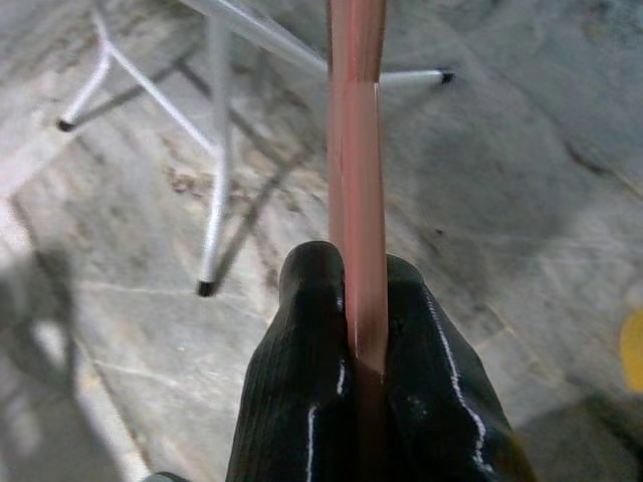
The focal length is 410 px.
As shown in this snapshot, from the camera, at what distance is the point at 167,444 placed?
2.242ft

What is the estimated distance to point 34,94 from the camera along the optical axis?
35.45 inches

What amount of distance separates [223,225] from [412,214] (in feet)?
1.15

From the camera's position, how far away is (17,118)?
35.20 inches

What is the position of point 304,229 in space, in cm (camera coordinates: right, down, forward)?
(-3.3, -2.2, 73.4)

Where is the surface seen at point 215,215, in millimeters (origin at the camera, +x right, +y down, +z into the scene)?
(-181, -44, 677)

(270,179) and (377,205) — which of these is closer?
(377,205)

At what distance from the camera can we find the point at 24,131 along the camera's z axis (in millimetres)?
885

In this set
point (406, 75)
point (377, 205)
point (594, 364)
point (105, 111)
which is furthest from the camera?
point (105, 111)

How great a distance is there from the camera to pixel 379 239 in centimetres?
6.6

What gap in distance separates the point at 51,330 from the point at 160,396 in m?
0.27

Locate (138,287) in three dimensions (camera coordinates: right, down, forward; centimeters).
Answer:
(-34.9, 8.7, 75.9)

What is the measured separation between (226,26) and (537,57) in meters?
0.65

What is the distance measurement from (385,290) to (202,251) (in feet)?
2.38

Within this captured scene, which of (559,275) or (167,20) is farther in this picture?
(167,20)

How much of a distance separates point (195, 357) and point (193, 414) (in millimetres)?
93

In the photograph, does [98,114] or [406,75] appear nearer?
[406,75]

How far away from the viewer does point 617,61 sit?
774mm

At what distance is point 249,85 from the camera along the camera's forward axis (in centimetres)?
82.9

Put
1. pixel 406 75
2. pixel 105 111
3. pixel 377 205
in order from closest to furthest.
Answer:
pixel 377 205
pixel 406 75
pixel 105 111

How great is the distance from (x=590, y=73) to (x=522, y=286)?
456mm

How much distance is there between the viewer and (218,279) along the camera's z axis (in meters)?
0.73

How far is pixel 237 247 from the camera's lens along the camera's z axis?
0.74 metres
